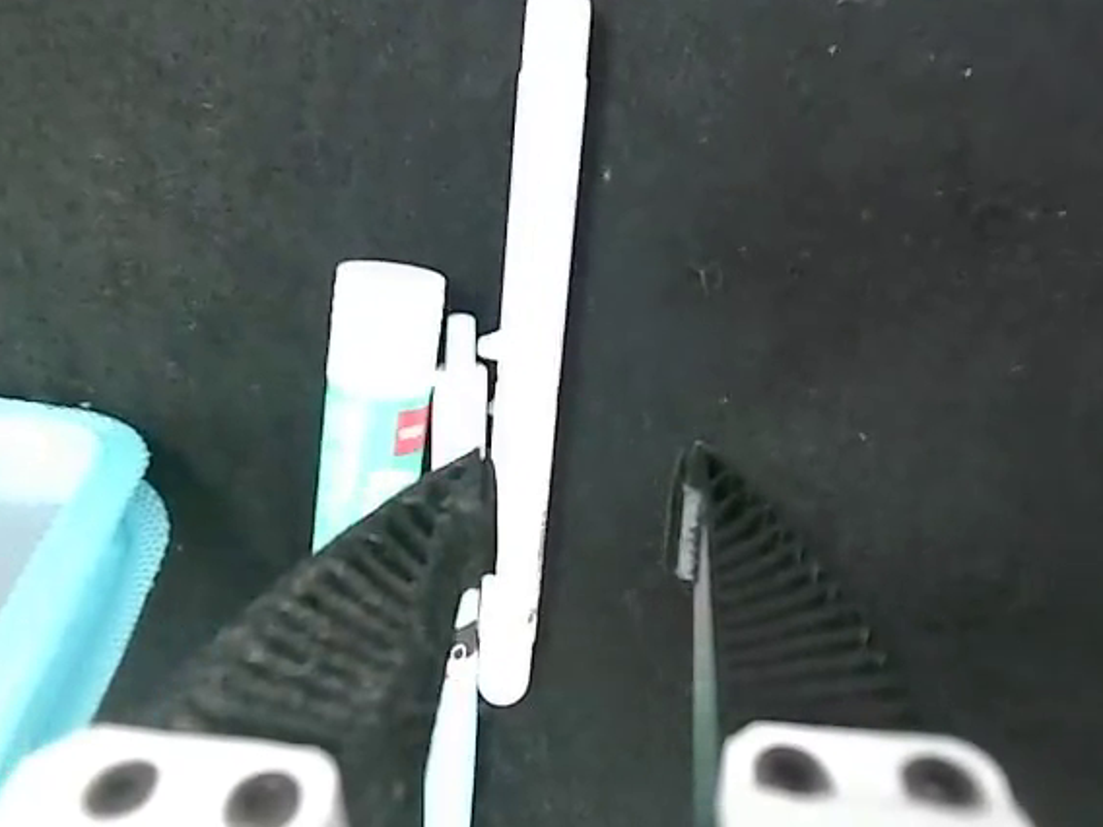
**To centre the white cap seen at (385, 303) by extending the frame, which side should I extend, right or left?**
Left

**To slide the white cap seen at (385, 303) toward the centre of the photo, which side of it should I push, right or left?**
Left

